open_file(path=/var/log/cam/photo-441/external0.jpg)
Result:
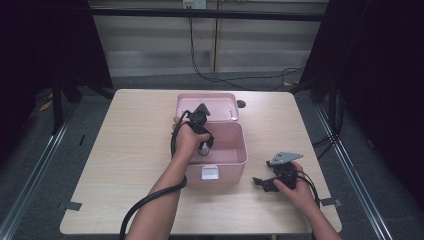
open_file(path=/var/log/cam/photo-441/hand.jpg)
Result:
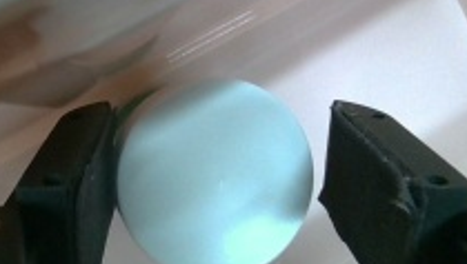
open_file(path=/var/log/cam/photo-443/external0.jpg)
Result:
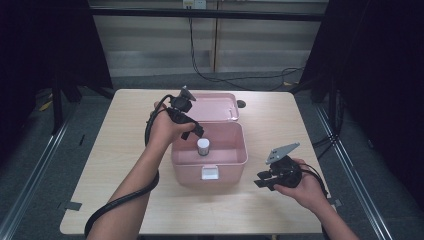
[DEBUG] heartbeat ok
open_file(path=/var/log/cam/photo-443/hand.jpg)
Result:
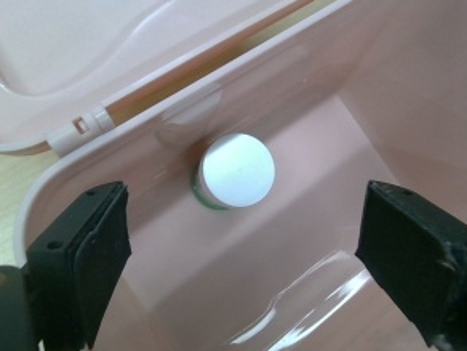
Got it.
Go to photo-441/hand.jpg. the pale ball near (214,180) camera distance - 3.1 in
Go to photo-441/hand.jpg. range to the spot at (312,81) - 6.3 in
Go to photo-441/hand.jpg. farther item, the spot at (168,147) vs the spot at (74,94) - the spot at (74,94)
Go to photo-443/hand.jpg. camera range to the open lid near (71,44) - 5.5 in
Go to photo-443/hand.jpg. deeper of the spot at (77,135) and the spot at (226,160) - the spot at (226,160)
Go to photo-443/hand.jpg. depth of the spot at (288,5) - 5.2 in
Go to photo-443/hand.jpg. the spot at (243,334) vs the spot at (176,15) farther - the spot at (243,334)
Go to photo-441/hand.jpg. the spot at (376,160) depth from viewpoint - 3.4 in
